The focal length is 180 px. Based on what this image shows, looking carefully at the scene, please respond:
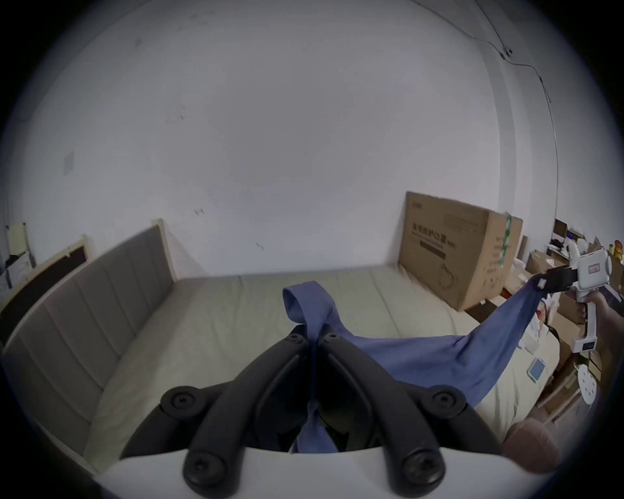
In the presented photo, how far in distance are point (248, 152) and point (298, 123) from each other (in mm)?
297

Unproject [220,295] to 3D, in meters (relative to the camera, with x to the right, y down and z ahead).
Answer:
(-0.457, 0.223, 0.833)

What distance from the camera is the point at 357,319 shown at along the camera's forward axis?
2.302 feet

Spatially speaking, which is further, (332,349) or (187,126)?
(187,126)

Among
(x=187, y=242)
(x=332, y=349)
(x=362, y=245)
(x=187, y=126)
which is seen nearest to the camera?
(x=332, y=349)

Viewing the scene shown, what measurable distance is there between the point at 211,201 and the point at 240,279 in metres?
0.46

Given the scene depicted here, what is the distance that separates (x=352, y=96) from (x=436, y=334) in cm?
124.4

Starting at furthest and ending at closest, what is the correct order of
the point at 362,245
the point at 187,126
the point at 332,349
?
the point at 362,245 → the point at 187,126 → the point at 332,349

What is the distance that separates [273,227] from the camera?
0.99 m

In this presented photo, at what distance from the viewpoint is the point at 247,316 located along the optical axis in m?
0.70

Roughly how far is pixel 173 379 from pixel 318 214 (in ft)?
3.27

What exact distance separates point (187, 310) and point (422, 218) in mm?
1334

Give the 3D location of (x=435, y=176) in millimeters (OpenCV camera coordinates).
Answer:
(867, -518, 1052)

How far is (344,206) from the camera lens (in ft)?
3.36

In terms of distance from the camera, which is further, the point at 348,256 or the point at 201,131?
the point at 348,256

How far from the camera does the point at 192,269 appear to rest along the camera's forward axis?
974 mm

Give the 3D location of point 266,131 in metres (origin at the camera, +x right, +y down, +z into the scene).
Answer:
(-0.236, -0.605, 0.801)

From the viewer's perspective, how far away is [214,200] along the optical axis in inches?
34.43

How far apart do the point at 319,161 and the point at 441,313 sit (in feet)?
3.18

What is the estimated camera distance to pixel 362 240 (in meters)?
1.12

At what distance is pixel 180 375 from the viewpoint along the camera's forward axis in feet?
1.30

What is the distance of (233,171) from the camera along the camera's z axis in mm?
843

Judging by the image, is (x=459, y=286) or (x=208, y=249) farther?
(x=208, y=249)
